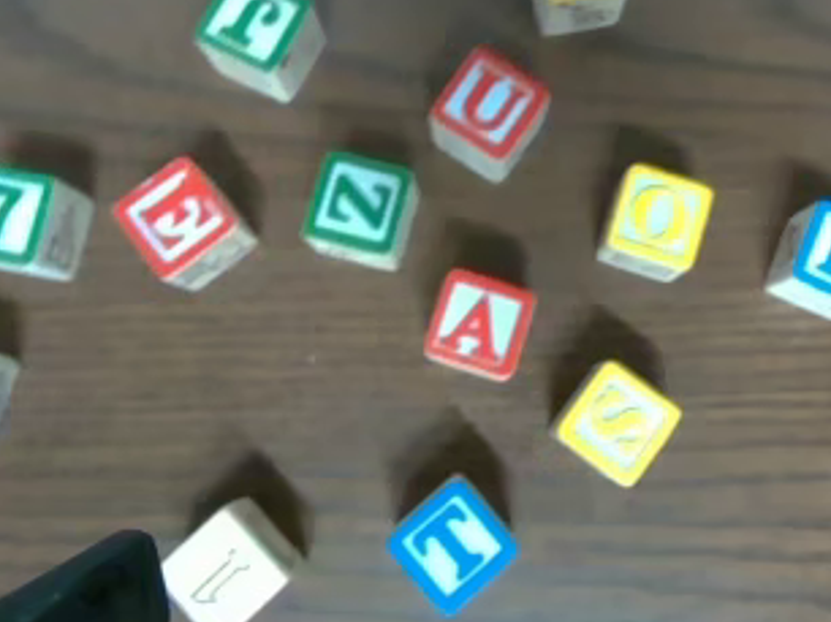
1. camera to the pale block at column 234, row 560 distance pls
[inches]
10.5
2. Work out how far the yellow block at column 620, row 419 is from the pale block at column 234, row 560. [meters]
0.126
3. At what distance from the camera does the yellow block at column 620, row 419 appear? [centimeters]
28.2
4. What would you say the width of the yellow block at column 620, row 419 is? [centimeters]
3.1
